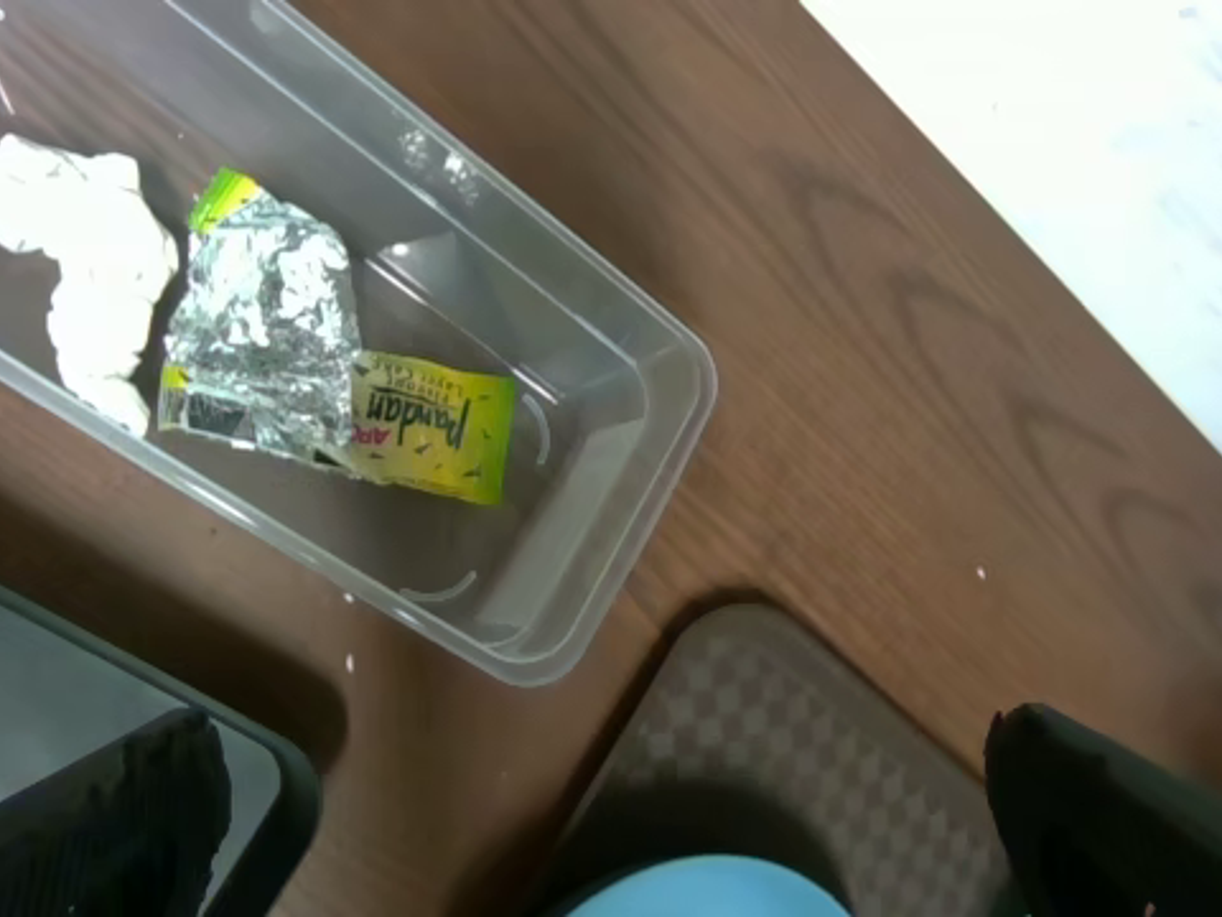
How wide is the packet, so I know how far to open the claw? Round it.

Around 6 cm across.

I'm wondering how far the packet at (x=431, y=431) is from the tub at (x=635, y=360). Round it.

They're about 9 cm apart.

